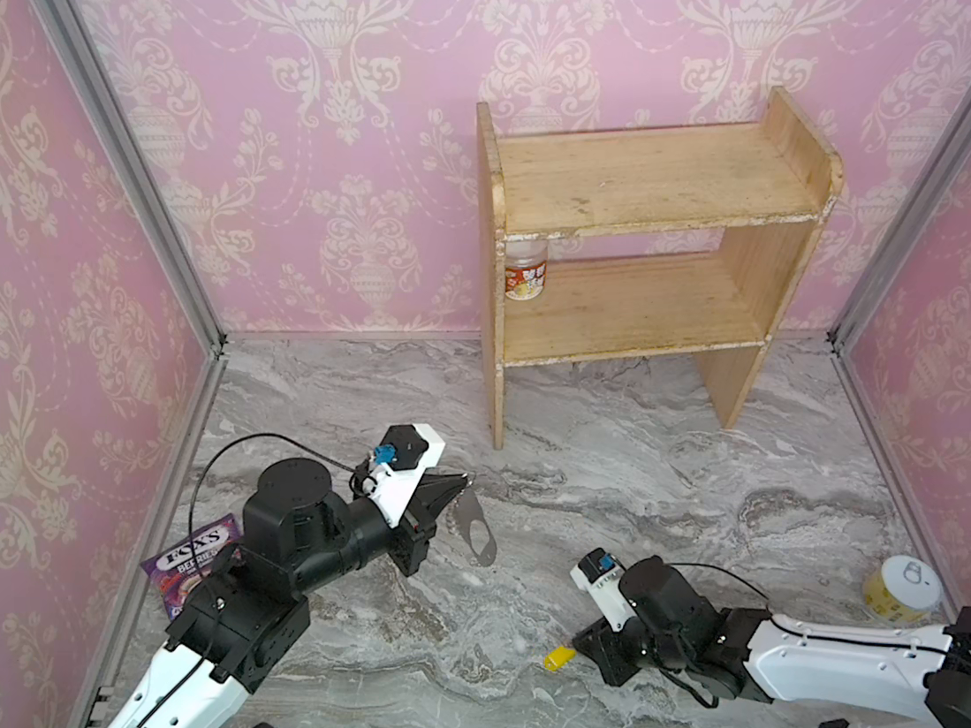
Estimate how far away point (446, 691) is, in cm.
82.9
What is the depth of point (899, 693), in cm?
49.4
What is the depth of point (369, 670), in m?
0.847
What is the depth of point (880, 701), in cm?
52.1
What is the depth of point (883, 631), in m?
0.528
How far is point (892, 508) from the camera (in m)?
1.000
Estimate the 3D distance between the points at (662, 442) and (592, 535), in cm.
21.6
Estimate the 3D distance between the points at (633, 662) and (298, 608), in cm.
41.8
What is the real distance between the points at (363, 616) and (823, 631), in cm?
57.4
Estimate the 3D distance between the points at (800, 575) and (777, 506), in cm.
11.4
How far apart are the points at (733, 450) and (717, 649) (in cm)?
48.8
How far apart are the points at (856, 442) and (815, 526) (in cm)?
19.6
